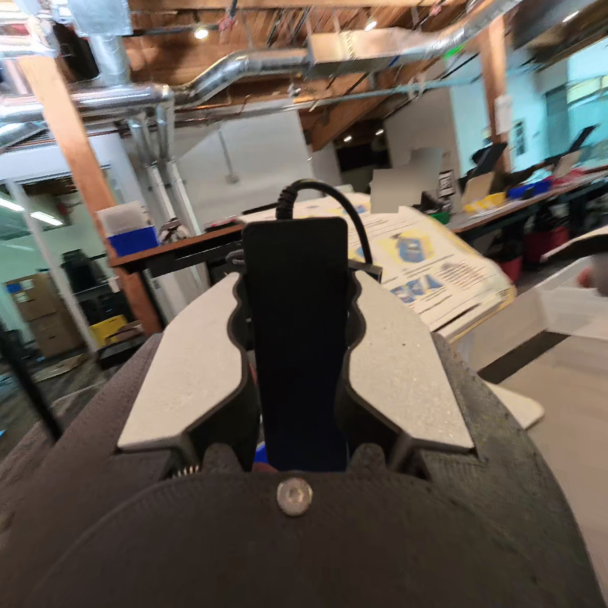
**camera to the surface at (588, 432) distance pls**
about 381 millimetres

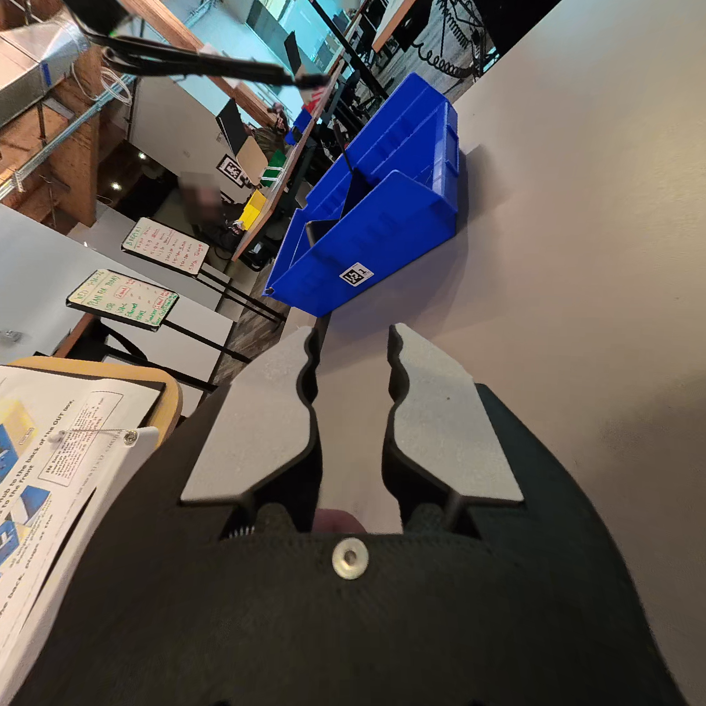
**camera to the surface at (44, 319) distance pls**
about 3393 millimetres

